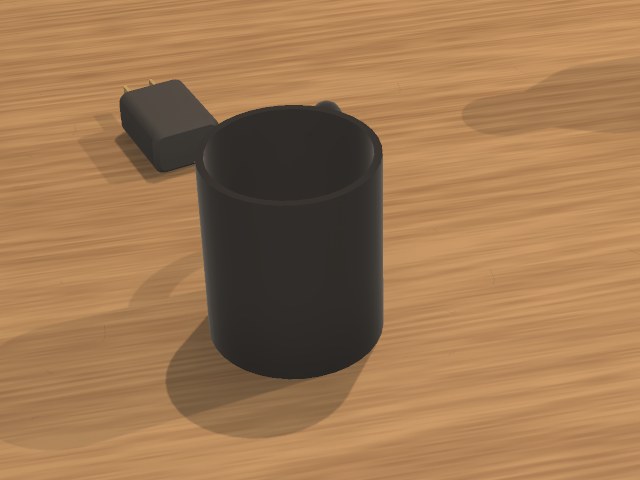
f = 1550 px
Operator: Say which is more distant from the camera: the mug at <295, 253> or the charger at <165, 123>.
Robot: The charger.
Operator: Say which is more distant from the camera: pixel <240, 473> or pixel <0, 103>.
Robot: Pixel <0, 103>.
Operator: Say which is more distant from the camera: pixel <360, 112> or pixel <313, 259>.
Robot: Pixel <360, 112>.
